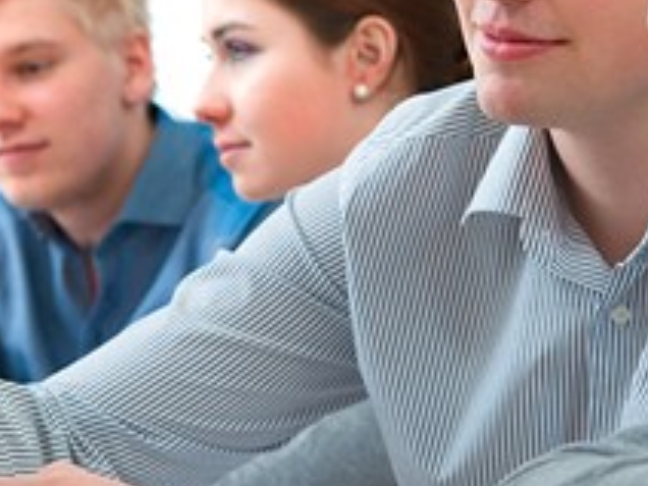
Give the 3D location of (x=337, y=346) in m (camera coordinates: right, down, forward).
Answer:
(0.01, 0.08, 1.78)

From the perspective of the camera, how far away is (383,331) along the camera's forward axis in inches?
65.7

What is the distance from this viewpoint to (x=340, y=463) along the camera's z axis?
2.03 meters

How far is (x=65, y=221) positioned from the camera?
3476 mm

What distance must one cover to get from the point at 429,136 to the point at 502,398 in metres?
0.23

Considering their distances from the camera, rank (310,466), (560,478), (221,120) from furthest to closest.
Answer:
(221,120) > (310,466) > (560,478)

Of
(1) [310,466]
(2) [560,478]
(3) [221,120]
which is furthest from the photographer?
(3) [221,120]

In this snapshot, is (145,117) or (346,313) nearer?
(346,313)

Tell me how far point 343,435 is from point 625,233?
47 centimetres

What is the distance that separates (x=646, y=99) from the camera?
165 cm

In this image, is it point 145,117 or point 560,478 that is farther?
point 145,117

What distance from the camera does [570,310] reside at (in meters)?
1.61

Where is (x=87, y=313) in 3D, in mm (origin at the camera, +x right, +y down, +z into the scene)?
(-343, 102, 3362)

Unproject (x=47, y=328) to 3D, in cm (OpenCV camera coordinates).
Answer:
(-40, 12, 339)

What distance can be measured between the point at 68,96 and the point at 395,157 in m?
1.82

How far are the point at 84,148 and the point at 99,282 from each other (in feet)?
0.69

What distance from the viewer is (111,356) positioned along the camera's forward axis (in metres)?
1.75

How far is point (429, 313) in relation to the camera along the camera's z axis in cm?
166

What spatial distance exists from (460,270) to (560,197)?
0.30 ft

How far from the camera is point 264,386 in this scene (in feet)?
5.78

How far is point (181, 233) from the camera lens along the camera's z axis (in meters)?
3.27

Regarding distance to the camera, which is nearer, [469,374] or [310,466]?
[469,374]

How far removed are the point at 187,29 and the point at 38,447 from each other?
3126mm
